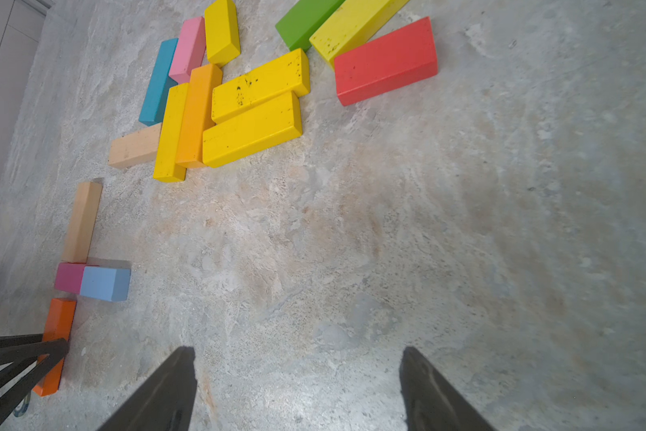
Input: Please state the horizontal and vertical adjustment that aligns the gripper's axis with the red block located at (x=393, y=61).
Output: It's 0.060 meters right and 0.086 meters up in the gripper's frame.
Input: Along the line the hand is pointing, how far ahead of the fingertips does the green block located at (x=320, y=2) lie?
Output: Roughly 0.188 meters.
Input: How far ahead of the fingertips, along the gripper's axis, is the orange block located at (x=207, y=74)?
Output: 0.214 meters from the fingertips.
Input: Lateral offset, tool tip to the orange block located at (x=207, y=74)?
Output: 0.084 meters left, roughly.
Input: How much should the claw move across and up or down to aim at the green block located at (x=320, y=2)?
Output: Shift it 0.018 meters right and 0.123 meters up.
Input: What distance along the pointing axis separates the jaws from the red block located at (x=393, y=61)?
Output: 0.126 meters along the approach axis.
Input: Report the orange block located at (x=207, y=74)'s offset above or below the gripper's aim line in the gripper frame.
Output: It's 0.074 meters up.
